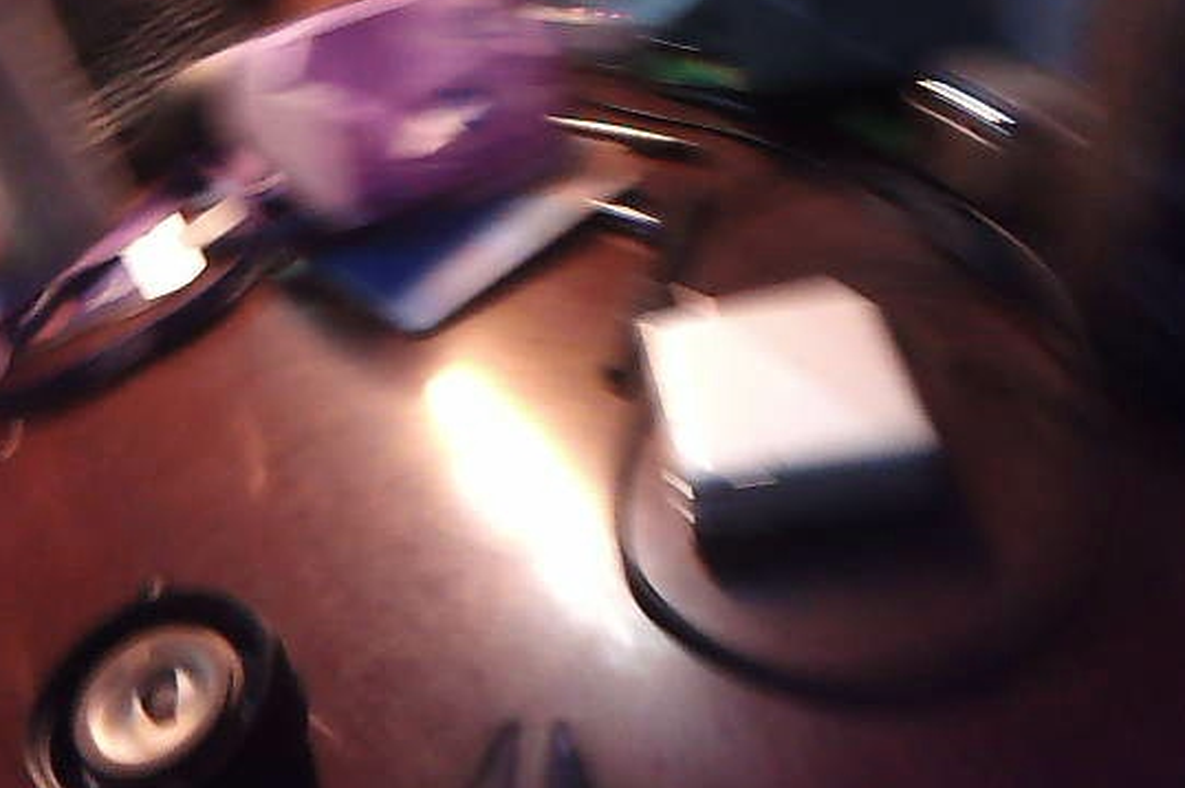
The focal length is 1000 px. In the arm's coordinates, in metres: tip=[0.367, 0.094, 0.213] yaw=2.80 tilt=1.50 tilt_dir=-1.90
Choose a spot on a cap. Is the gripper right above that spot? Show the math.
Cap: pixel (159, 712)
Spot straight below the gripper: below the picture
Gap right in the picture ≈ -0.125 m
Gap up in the picture ≈ 0.095 m
Picture right, in the arm's axes = (cos(yaw), sin(yaw)) = (cos(2.80), sin(2.80)) = (-0.942, 0.335)
Picture up, in the arm's axes = (-sin(yaw), cos(yaw)) = (-0.335, -0.942)
Move = gap right * picture right + gap up * picture up = -0.125 * (-0.942, 0.335) + 0.095 * (-0.335, -0.942) = (0.086, -0.131) m
New position = tip + move = (0.367, 0.094) + (0.086, -0.131) = (0.453, -0.037) m
Distance to move = sqrt(0.086^2 + (-0.131)^2) = 0.157 m
Lined up (within 0.02 m)? 0.157 >= 0.02, so no
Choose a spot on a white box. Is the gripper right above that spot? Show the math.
White box: pixel (791, 401)
Spot straight below the gripper: below the picture
Gap right in the picture ≈ 0.045 m
Gap up in the picture ≈ 0.201 m
Picture right, in the arm's axes = (cos(yaw), sin(yaw)) = (cos(2.80), sin(2.80)) = (-0.942, 0.335)
Picture up, in the arm's axes = (-sin(yaw), cos(yaw)) = (-0.335, -0.942)
Move = gap right * picture right + gap up * picture up = 0.045 * (-0.942, 0.335) + 0.201 * (-0.335, -0.942) = (-0.110, -0.174) m
New position = tip + move = (0.367, 0.094) + (-0.110, -0.174) = (0.257, -0.080) m
Distance to move = sqrt((-0.110)^2 + (-0.174)^2) = 0.206 m
Lined up (within 0.02 m)? 0.206 >= 0.02, so no
